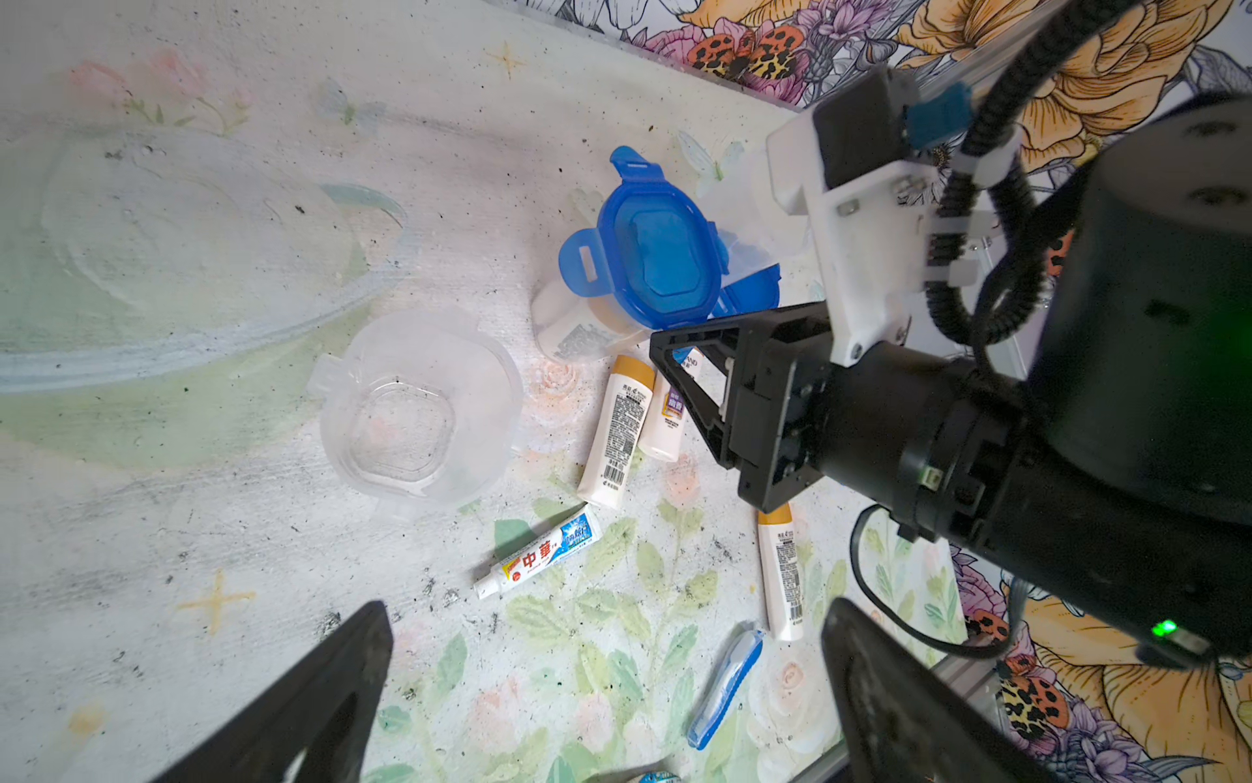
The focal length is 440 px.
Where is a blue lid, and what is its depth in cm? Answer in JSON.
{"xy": [649, 256], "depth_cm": 24.9}
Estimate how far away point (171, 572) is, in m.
0.24
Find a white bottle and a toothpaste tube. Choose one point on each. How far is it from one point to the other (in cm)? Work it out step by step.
White bottle: pixel (628, 395), depth ≈ 37.0 cm
Toothpaste tube: pixel (576, 534), depth ≈ 34.2 cm
Difference across the image ≈ 10.8 cm
Depth difference = 37.0 - 34.2 = 2.8 cm
Total distance = √(difference across the image² + depth difference²) = √(10.8² + 2.8²) = 11.2 cm
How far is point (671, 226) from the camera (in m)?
0.26
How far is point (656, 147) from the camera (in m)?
0.47
